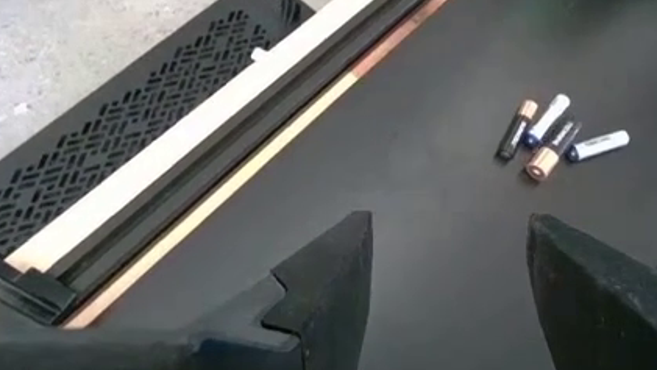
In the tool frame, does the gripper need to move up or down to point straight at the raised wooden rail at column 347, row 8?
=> You'd move up.
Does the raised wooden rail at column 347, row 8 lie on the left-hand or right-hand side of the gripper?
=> The answer is left.
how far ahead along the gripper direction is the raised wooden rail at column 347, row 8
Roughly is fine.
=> About 0.24 metres, forward only.
